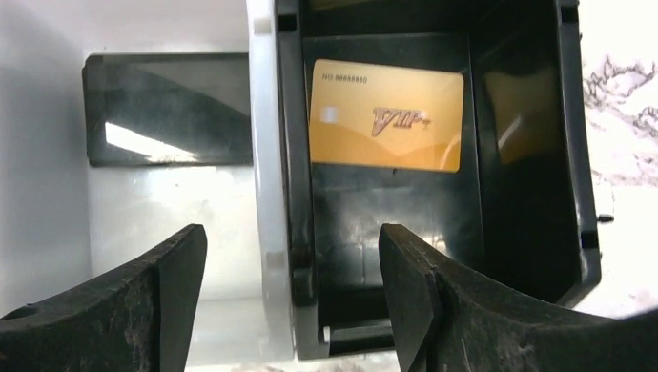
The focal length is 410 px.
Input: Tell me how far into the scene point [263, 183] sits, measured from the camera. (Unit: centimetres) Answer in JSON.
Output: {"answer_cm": 15.3}
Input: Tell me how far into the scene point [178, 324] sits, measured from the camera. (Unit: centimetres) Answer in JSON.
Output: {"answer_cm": 11.4}
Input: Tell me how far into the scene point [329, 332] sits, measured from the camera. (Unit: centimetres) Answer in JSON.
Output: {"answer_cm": 18.4}
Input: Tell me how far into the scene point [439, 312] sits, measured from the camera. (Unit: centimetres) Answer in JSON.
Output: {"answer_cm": 8.8}
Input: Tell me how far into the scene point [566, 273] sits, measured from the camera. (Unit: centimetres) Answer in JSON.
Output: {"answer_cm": 17.1}
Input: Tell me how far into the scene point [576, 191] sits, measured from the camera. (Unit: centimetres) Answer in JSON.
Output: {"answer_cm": 16.4}
